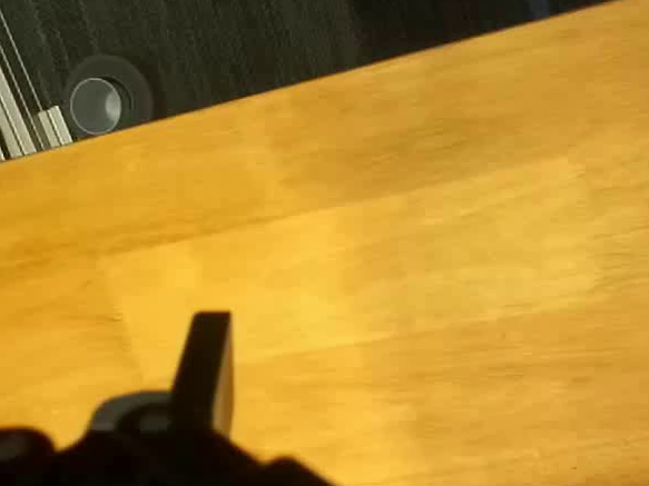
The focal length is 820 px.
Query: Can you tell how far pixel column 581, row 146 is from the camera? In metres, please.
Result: 0.404
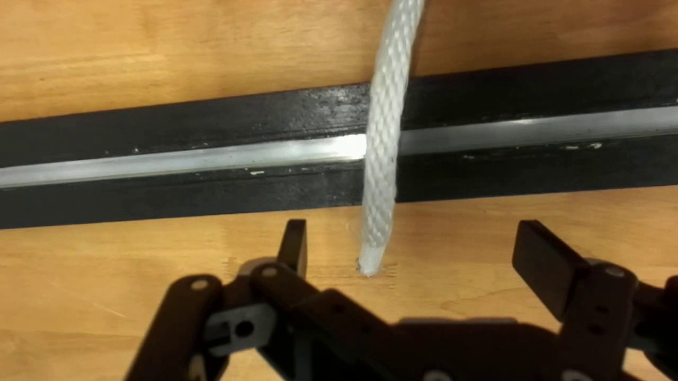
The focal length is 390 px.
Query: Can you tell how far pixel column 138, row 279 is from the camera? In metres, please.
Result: 0.321
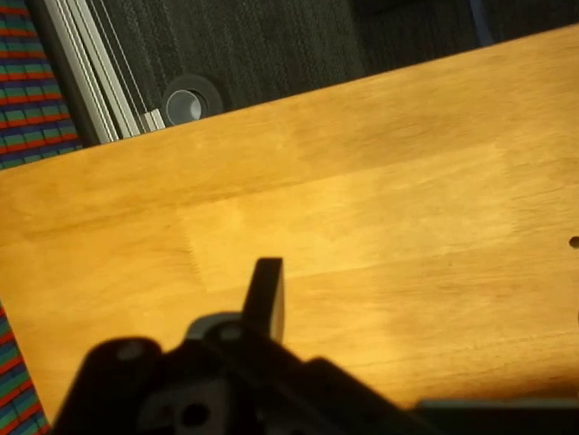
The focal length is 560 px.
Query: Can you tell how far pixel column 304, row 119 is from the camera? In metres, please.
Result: 0.429
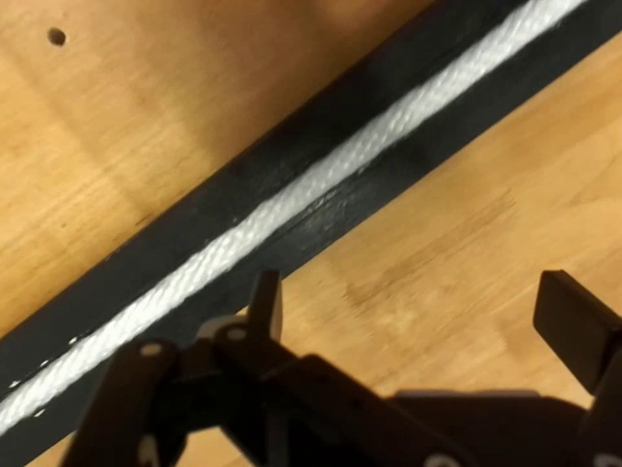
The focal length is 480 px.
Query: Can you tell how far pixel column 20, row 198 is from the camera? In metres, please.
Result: 0.296
